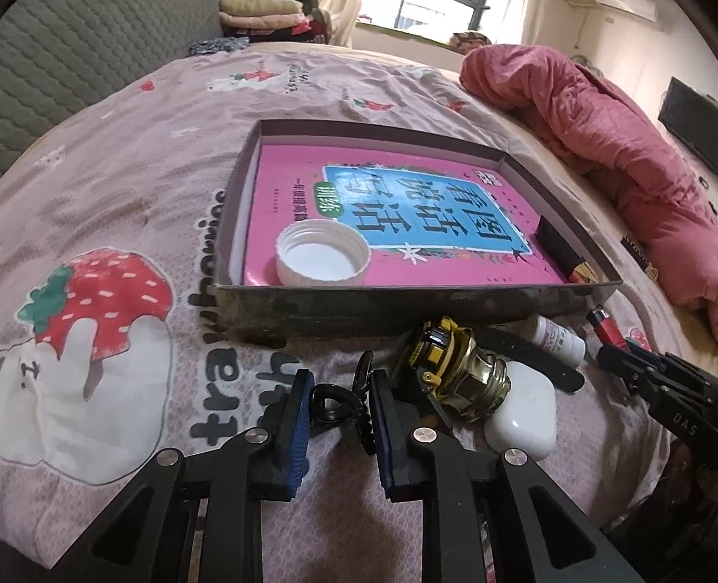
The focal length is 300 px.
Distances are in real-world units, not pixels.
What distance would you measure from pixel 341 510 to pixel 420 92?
0.764m

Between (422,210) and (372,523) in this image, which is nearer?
(372,523)

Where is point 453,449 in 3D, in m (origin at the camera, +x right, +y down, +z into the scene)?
(0.027, 0.043, 0.071)

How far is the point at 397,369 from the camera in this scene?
13.8cm

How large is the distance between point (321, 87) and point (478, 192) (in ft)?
1.215

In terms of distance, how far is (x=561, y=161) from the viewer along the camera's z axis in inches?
23.72

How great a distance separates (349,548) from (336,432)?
5.3 centimetres

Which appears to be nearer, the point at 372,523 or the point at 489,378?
the point at 372,523

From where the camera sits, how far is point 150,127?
0.271 m

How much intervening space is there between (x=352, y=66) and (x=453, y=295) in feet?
2.448

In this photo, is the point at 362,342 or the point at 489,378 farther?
the point at 362,342

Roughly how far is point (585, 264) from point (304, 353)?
233 millimetres

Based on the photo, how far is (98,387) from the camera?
9.6 cm

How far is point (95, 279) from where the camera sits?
127 mm

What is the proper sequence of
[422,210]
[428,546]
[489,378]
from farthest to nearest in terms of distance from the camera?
[422,210] → [489,378] → [428,546]

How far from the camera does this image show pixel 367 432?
111 mm

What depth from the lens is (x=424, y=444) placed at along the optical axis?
2.90 inches

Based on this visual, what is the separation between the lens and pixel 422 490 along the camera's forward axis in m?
0.065

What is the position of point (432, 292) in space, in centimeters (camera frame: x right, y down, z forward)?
(3.4, 0.0, 13.4)

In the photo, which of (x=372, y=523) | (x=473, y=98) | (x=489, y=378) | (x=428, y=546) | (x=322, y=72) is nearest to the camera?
(x=428, y=546)

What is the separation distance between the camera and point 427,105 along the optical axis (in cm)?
53.0

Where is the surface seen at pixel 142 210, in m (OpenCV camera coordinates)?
(-0.165, -0.064, 0.178)

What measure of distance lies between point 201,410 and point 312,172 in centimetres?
20.7
